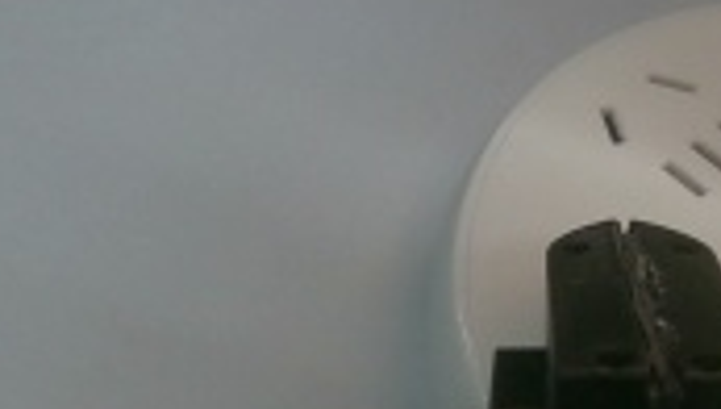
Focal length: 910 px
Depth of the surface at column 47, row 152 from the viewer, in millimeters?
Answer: Roughly 181 millimeters
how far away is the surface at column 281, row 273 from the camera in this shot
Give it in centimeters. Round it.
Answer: Roughly 16 centimeters
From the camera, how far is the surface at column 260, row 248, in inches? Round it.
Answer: Roughly 6 inches
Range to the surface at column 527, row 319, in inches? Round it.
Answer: Roughly 5 inches
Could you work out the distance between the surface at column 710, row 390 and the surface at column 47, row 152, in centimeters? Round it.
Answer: Roughly 14 centimeters
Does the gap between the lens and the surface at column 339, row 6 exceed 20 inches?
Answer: Nope
